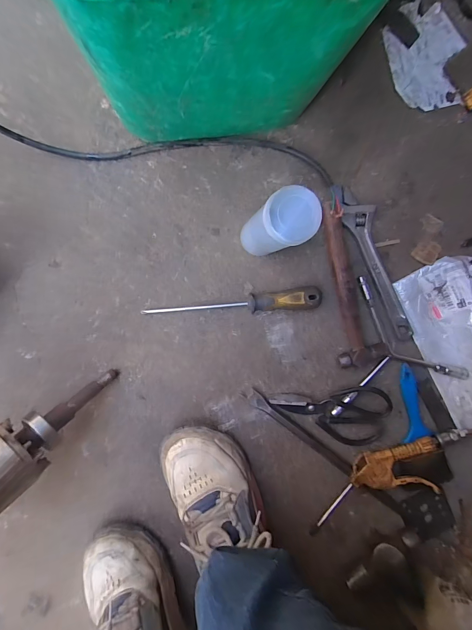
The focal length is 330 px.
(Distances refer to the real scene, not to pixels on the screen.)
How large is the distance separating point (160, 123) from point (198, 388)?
1.142ft

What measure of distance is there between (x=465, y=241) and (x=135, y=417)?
572 millimetres

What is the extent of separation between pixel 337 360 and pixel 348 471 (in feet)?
0.564

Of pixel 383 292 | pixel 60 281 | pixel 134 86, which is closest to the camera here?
pixel 134 86

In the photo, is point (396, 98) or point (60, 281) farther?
point (396, 98)

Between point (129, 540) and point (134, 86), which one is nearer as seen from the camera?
point (134, 86)

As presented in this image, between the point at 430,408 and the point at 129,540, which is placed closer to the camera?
the point at 129,540

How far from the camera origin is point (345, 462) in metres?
0.505

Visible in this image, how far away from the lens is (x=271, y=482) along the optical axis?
0.506 meters

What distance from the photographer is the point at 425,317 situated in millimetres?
515

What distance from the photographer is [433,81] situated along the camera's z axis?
491 millimetres

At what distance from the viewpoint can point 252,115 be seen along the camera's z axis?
405 millimetres

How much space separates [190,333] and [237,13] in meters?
0.344

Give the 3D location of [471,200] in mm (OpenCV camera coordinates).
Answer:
(378, -183, 526)

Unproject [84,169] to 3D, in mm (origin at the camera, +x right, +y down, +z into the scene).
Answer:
(-200, -191, 432)

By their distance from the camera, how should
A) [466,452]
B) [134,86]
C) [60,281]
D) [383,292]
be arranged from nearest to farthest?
[134,86]
[60,281]
[383,292]
[466,452]

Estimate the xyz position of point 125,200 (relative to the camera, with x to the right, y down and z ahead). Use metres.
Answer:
(-0.151, -0.155, 0.445)

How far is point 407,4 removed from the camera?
1.554 ft

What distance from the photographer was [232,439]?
1.584ft

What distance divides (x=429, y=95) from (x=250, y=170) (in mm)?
297

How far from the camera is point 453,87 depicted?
19.50 inches

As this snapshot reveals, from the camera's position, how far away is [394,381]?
51.4 cm

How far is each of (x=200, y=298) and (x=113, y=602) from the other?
40.1cm
